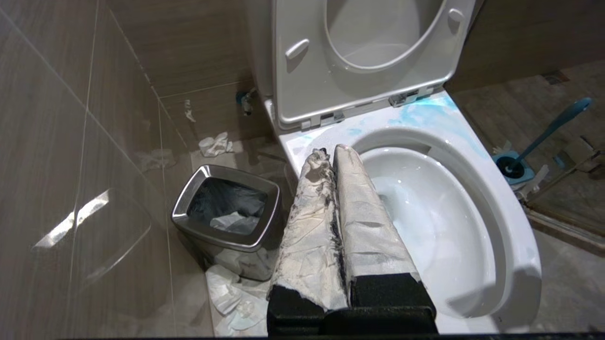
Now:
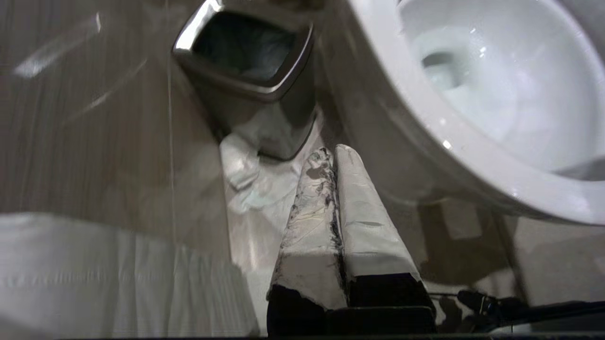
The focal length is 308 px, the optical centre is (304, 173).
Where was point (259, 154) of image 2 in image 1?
[240, 278]
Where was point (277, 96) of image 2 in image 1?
[258, 247]
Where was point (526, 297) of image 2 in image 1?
out of view
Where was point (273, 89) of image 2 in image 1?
[254, 244]
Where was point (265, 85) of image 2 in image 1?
[248, 241]
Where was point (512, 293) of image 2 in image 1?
out of view
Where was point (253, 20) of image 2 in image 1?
[233, 183]
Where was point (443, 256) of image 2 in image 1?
out of view
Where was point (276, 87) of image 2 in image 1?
[256, 243]
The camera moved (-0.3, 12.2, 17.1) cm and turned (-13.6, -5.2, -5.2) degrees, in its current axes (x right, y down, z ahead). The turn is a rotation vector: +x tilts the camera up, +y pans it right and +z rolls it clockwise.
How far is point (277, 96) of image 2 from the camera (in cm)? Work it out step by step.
In image 1: (258, 247)
Lens distortion: small
Without the rotation = (258, 247) rotated by (13.6, 5.2, 5.2) degrees = (284, 169)
Disparity in y = 169 − 96 = 73 px
Pixels from centre = 169 − 173 = -4 px
Depth = (focal length × move down − pixels from centre × move ahead) / disparity = (308 × 12.2 − (-4) × 17.1) / 73 = (3757.6 − (-68.4)) / 73 = 3826 / 73 = 52.4 cm
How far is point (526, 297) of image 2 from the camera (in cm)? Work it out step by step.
In image 1: out of view, so can't triangulate
Estimated depth ≈ 64.0 cm
